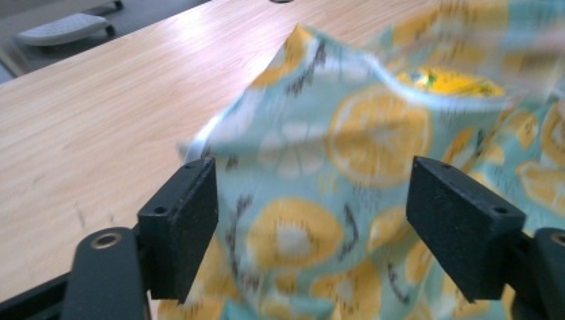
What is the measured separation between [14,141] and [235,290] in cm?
30.3

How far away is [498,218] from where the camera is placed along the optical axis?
0.064 m

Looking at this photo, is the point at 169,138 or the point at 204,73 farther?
the point at 204,73

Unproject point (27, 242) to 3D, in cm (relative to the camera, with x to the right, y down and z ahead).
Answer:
(-20.7, 6.7, 23.6)

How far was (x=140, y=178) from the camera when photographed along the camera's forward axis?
27.0 cm

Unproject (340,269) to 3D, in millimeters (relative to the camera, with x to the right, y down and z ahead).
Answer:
(39, 74, 197)

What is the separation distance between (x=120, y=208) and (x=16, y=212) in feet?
0.307

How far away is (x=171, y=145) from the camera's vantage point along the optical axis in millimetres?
295

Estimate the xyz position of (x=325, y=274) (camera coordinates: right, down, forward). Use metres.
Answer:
(0.029, 0.077, 0.196)

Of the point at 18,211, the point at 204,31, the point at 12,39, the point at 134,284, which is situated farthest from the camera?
the point at 12,39

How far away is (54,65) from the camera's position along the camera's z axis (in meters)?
0.402

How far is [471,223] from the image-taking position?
0.070m

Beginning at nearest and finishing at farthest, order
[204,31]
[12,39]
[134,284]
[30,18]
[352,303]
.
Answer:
[134,284] < [352,303] < [204,31] < [30,18] < [12,39]

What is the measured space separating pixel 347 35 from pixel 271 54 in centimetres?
11.1

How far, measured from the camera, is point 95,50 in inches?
16.60

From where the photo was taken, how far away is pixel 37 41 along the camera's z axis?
1.447 metres

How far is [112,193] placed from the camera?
26.1 centimetres

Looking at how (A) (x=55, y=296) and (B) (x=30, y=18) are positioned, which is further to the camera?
(B) (x=30, y=18)

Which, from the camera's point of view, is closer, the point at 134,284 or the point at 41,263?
the point at 134,284

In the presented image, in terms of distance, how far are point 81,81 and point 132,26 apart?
152.1 cm

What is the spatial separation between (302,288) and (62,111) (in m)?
0.337

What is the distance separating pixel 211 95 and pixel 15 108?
23.6 centimetres

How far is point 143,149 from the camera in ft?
0.962
